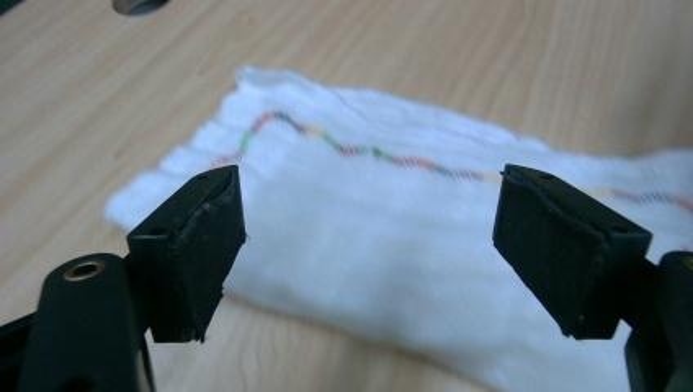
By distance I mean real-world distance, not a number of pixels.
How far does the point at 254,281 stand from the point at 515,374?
0.405 feet

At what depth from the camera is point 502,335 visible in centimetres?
15.4

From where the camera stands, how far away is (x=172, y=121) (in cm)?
22.1

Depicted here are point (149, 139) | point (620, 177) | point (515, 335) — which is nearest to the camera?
point (515, 335)

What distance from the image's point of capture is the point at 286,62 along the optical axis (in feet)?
0.791

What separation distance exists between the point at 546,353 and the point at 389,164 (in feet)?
0.384

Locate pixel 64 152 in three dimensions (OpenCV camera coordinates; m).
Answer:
(-0.170, -0.026, 0.212)

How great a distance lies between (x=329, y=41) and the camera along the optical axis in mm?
249

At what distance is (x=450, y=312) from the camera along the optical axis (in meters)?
0.159

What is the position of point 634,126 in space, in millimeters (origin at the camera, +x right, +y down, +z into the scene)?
(171, -40, 206)

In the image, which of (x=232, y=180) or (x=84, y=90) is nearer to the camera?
(x=232, y=180)

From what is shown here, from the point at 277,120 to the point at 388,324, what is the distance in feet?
0.442

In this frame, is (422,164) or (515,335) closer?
(515,335)

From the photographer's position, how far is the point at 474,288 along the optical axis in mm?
164

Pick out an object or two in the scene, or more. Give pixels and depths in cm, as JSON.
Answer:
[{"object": "cloth", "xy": [368, 221], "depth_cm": 18.5}]

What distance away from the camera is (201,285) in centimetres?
7.6

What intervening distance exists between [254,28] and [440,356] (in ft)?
0.804

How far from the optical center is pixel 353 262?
0.175 metres
